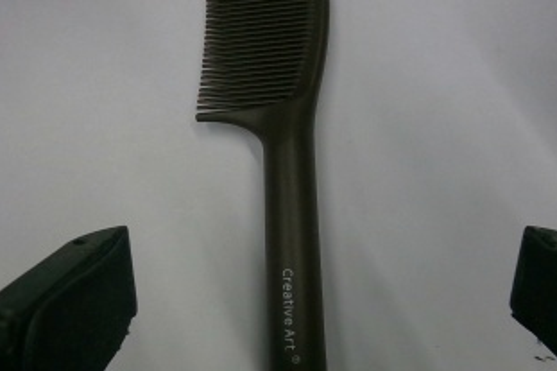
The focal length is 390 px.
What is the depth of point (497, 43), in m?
0.161
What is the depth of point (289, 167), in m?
0.137
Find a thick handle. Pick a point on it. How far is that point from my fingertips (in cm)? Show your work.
Where the fingertips would meet: at (320, 237), depth ≈ 11.2 cm
Thick handle: at (294, 273), depth ≈ 12.7 cm
Forward = object depth - fingertip depth = 12.7 - 11.2 = 1.5 cm
Right of the fingertips ≈ -0.7 cm
Down from the fingertips ≈ 1.3 cm
Total distance = sqrt(forward^2 + right^2 + down^2) = sqrt(1.5^2 + (-0.7)^2 + 1.3^2) = 2.1 cm
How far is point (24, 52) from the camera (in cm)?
16.9
